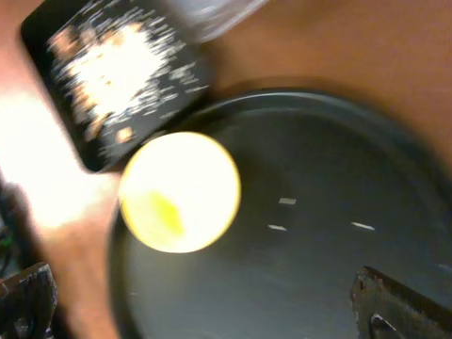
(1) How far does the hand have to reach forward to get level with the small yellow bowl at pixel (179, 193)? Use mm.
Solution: I'd say 235 mm.
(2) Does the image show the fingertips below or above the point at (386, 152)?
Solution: The fingertips appear below the point at (386, 152) in the image.
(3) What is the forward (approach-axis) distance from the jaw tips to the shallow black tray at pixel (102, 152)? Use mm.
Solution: About 300 mm.
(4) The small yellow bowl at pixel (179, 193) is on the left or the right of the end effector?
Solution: Left, I think.
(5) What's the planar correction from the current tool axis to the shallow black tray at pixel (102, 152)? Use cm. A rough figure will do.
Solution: The gripper should go 13 cm to the left and 8 cm down.
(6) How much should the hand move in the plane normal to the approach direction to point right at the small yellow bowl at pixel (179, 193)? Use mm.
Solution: Aligning the claw with the small yellow bowl at pixel (179, 193) in the gripper's own frame takes 24 mm to the left and 100 mm down.
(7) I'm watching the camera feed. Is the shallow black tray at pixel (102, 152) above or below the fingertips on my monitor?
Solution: The shallow black tray at pixel (102, 152) appears above the fingertips in the photo.
